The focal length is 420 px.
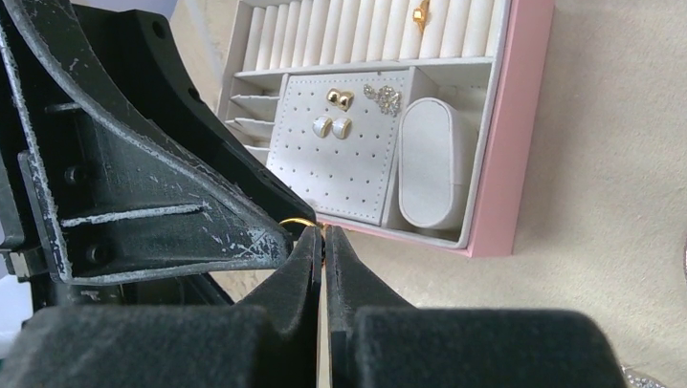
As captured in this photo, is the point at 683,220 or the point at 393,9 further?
the point at 393,9

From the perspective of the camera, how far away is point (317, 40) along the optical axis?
30.6cm

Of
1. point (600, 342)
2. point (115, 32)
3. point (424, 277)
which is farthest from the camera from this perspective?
point (424, 277)

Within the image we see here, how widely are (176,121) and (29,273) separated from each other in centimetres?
7.7

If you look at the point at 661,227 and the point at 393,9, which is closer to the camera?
the point at 661,227

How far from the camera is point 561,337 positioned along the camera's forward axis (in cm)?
3.3

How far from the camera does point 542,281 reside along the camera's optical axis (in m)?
0.265

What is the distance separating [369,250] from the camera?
0.341 m

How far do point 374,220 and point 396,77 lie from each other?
8.9cm

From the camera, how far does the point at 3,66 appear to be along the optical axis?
13.7cm

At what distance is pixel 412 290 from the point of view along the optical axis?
0.315m

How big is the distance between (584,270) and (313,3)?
262mm

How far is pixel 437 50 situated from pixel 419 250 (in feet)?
0.475

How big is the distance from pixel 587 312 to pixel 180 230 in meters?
0.234

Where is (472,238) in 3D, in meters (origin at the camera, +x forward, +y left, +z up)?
(0.212, -0.065, -0.022)

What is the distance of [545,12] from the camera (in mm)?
262

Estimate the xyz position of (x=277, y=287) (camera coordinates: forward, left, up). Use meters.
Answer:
(0.089, 0.014, -0.020)

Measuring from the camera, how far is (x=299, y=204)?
0.167m

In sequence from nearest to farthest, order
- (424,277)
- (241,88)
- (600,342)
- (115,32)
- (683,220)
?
(600,342)
(115,32)
(683,220)
(424,277)
(241,88)

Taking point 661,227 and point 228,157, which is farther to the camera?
point 661,227

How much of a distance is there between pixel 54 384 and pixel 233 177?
142mm

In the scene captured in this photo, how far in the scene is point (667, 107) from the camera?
0.237 meters

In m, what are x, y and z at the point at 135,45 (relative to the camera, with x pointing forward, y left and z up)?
(0.166, 0.085, 0.061)
